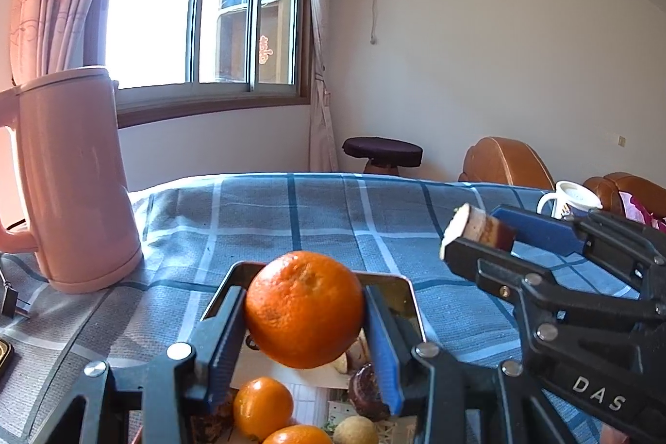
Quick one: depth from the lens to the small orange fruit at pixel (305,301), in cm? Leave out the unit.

9.8

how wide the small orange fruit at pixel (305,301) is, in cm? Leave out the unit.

4.4

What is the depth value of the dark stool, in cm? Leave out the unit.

196.3

